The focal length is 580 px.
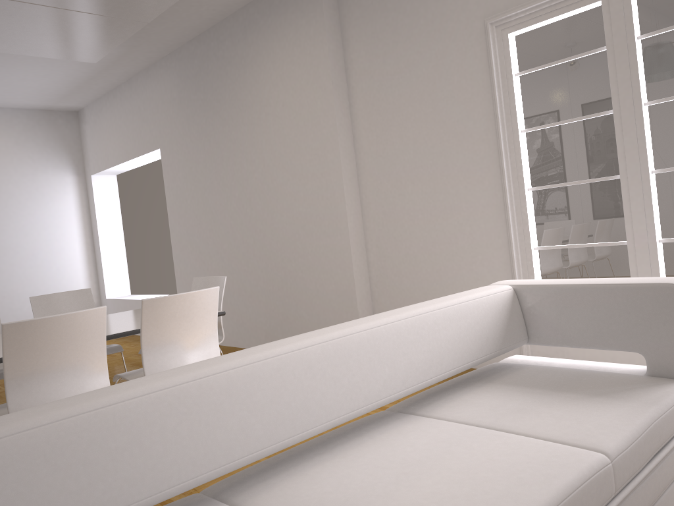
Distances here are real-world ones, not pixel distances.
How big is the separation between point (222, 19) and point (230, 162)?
1485mm

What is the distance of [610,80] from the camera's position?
3552 millimetres

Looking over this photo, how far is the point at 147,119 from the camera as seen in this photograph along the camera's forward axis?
24.8 ft

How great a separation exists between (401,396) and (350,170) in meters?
3.41

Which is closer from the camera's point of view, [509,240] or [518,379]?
[518,379]

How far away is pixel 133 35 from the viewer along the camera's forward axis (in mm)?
6290

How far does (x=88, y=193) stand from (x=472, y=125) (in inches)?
274

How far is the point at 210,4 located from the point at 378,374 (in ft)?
16.2

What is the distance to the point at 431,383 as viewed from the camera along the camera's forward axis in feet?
6.60

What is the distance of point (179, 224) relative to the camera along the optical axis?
720 cm

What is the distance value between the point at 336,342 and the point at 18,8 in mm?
4684

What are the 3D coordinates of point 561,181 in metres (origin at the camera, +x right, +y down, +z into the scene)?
(1.49, -0.39, 3.88)

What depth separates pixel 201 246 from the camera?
270 inches

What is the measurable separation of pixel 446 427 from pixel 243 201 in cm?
465

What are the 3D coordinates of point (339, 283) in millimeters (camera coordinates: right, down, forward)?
(21, 382, 5209)

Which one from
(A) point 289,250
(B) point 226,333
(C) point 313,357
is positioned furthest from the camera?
(B) point 226,333

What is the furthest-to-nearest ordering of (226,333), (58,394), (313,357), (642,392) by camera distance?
(226,333)
(58,394)
(642,392)
(313,357)

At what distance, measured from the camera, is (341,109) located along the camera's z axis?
5.09 m

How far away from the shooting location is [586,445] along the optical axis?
1571 millimetres

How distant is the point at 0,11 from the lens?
16.1 feet

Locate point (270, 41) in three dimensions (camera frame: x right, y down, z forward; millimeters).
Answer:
(-640, -1909, 5586)

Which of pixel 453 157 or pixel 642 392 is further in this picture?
pixel 453 157

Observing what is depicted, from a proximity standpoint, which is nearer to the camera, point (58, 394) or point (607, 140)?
point (58, 394)
